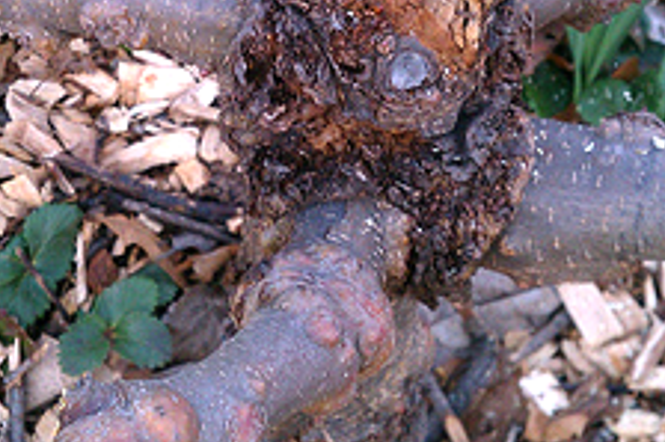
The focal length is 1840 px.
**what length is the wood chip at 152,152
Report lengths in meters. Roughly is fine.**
about 0.05 meters

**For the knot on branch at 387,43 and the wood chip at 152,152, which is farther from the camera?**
the wood chip

